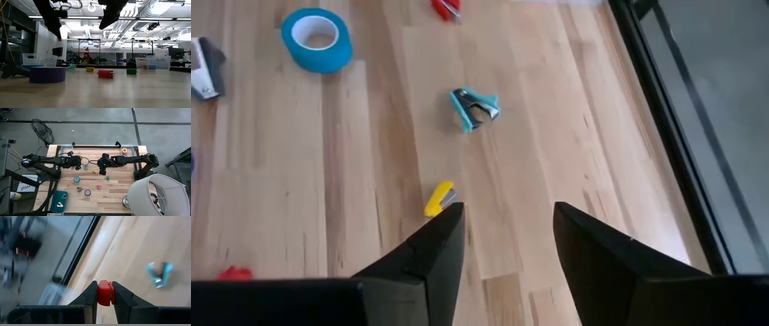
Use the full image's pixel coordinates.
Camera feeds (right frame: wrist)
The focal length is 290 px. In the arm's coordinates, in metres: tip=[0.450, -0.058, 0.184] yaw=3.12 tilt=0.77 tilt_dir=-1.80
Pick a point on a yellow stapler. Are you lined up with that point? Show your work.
Yellow stapler: pixel (439, 198)
Where the gripper would land if lowered straight down: (457, 256)
Gap right in the image ~ -0.021 m
Gap up in the image ~ 0.051 m
Image right, in the arm's axes = (cos(yaw), sin(yaw)) = (cos(3.12), sin(3.12)) = (-1.000, 0.022)
Image up, in the arm's axes = (-sin(yaw), cos(yaw)) = (-0.022, -1.000)
Move = gap right * image right + gap up * image up = -0.021 * (-1.000, 0.022) + 0.051 * (-0.022, -1.000) = (0.020, -0.051) m
Target = tip + move = (0.450, -0.058) + (0.020, -0.051) = (0.470, -0.109) m
Distance to move = sqrt(0.020**2 + (-0.051)**2) = 0.055 m
Lined up (within 0.02 m)? 0.055 >= 0.02, so no
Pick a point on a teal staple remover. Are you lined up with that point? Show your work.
Teal staple remover: pixel (474, 103)
Where the gripper would land if lowered straight down: (457, 256)
Gap right in the image ~ 0.009 m
Gap up in the image ~ 0.158 m
Image right, in the arm's axes = (cos(yaw), sin(yaw)) = (cos(3.12), sin(3.12)) = (-1.000, 0.022)
Image up, in the arm's axes = (-sin(yaw), cos(yaw)) = (-0.022, -1.000)
Move = gap right * image right + gap up * image up = 0.009 * (-1.000, 0.022) + 0.158 * (-0.022, -1.000) = (-0.012, -0.158) m
Target = tip + move = (0.450, -0.058) + (-0.012, -0.158) = (0.438, -0.216) m
Distance to move = sqrt((-0.012)**2 + (-0.158)**2) = 0.158 m
Lined up (within 0.02 m)? 0.158 >= 0.02, so no
